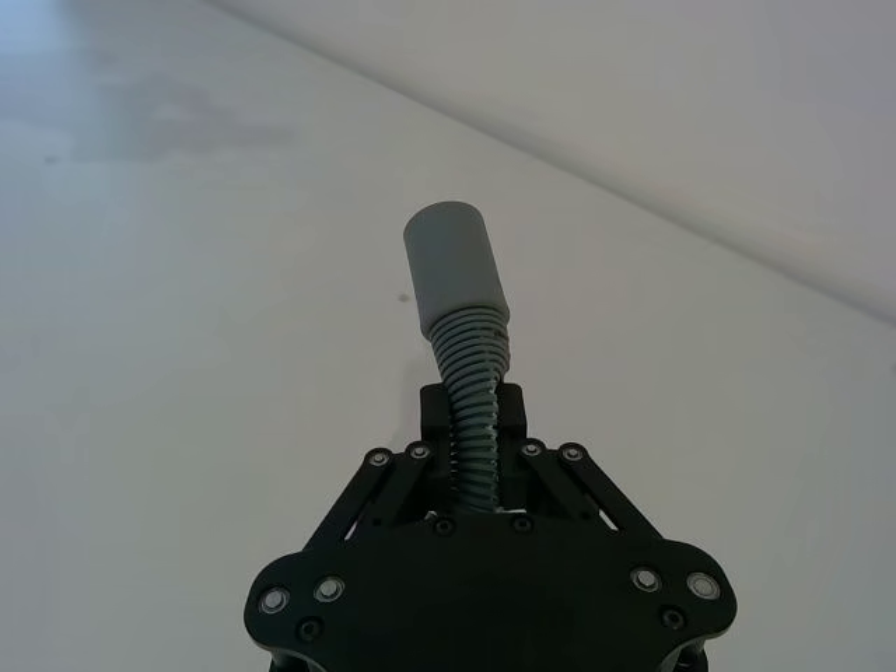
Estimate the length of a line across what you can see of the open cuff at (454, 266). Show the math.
Physical size ≈ 2.7 cm
Endpoints: (410, 275), (494, 259)
Apparent size = √((494 - 410)² + (275 - 259)²) = 86 px
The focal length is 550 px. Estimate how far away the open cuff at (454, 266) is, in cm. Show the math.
Distance = focal length · physical size / apparent size = 550 · 2.7 / 86 = 17.3 cm
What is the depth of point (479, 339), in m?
0.163
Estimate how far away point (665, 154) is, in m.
0.317
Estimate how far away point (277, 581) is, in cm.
10.5
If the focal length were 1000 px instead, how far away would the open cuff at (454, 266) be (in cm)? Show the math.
Distance = focal length · physical size / apparent size = 1000 · 2.7 / 86 = 31.4 cm
